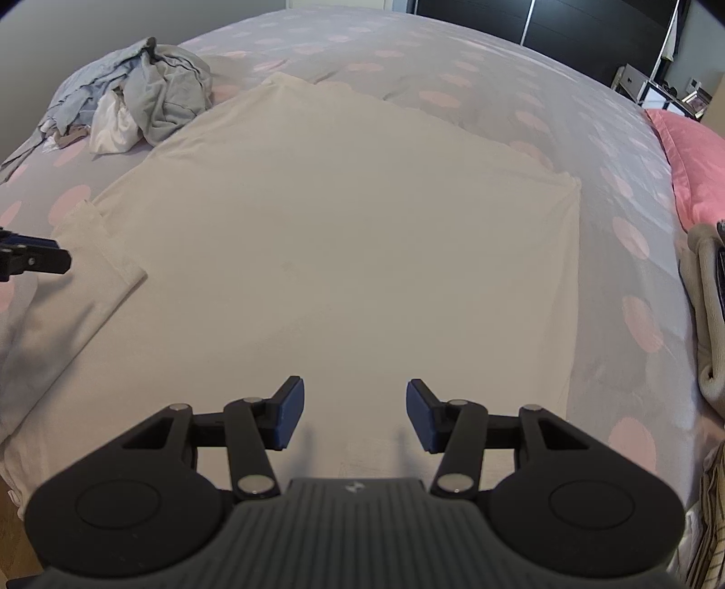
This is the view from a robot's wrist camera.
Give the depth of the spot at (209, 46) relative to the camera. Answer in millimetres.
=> 658 mm
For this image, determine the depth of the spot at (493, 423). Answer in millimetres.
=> 84 mm
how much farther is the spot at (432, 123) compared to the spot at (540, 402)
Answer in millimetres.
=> 199 mm
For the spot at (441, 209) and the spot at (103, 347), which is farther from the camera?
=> the spot at (441, 209)
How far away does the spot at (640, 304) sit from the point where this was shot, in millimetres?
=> 276 mm
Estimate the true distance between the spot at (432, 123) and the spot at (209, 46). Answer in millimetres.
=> 722 mm
